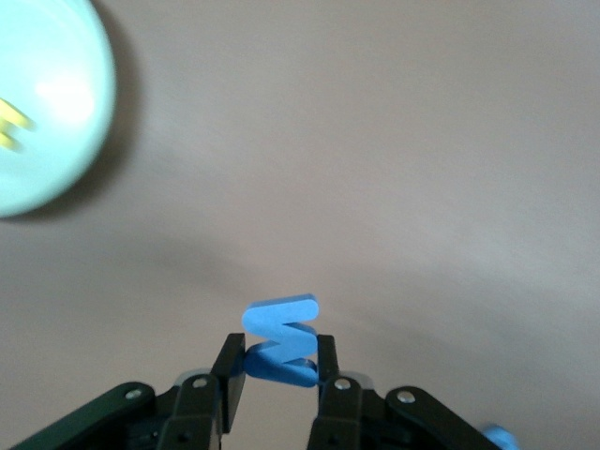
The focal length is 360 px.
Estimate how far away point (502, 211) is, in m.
0.287
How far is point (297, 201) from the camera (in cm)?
28.8
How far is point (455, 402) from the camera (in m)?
0.298
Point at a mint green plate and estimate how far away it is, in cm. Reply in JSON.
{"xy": [57, 65], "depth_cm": 27.6}
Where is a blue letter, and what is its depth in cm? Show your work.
Pixel: (276, 360)
Edge pixels: (279, 381), (280, 298)
Apparent size = sqrt((280 - 279)^2 + (381 - 298)^2) = 83 px
Actual size: about 3.3 cm
Distance = focal length * actual size / apparent size = 360 * 3.3 / 83 = 14.3 cm
